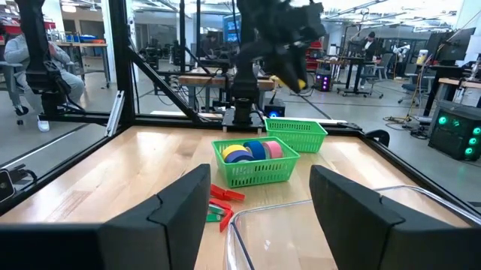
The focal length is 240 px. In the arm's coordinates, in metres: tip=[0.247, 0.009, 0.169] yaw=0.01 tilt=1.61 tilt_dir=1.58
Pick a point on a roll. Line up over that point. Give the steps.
Roll: pixel (302, 83)
Spot straight below the gripper: below the image
Offset right in the image ≈ 0.101 m
Offset up in the image ≈ 0.340 m
Image right, in the arm's axes = (cos(yaw), sin(yaw)) = (cos(0.01), sin(0.01)) = (1.000, 0.010)
Image up, in the arm's axes = (-sin(yaw), cos(yaw)) = (-0.010, 1.000)
Move = offset right × image right + offset up × image up = 0.101 × (1.000, 0.010) + 0.340 × (-0.010, 1.000) = (0.098, 0.341) m
New position = tip + move = (0.247, 0.009) + (0.098, 0.341) = (0.345, 0.350) m
Length of the move = √(0.098² + 0.341²) = 0.355 m
Already lined up (within 0.02 m)? 0.355 ≥ 0.02, so no
